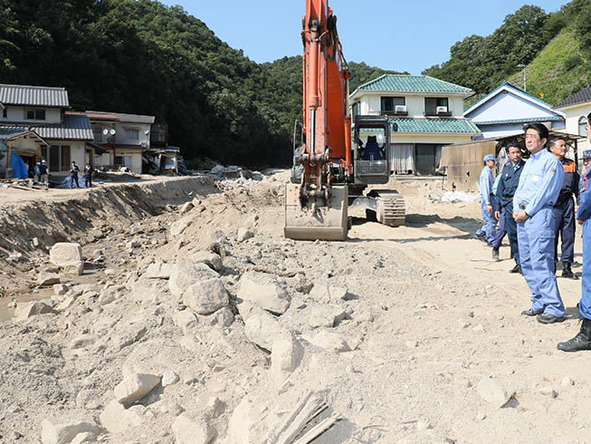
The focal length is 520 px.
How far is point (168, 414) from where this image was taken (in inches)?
139

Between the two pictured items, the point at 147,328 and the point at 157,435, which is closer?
the point at 157,435

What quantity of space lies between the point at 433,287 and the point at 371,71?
75.2m

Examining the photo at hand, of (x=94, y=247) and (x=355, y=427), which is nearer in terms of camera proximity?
(x=355, y=427)

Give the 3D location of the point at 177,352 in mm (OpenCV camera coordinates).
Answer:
(-955, 1053, 4200)

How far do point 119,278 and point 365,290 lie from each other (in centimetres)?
446

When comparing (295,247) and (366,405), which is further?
(295,247)

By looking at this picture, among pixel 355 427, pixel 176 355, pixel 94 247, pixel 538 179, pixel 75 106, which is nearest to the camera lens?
pixel 355 427

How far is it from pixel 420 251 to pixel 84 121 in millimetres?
27989

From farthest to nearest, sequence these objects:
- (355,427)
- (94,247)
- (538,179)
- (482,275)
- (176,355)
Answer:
(94,247)
(482,275)
(538,179)
(176,355)
(355,427)

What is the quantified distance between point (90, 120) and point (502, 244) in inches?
1294

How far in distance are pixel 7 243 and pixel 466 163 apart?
56.6ft

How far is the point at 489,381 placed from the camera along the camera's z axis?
131 inches

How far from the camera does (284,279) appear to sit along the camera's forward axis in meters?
6.00

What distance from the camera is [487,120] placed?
33.2 m

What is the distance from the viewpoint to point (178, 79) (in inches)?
2178

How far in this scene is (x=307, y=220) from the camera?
371 inches

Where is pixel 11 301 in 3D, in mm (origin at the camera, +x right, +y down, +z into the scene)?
(-4634, 1292, 8328)

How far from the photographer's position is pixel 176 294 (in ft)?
16.8

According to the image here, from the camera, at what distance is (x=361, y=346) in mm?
4268

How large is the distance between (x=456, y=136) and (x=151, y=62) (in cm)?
3250

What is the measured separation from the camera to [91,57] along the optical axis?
141ft

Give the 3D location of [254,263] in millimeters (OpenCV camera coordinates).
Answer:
(-530, 533, 6747)
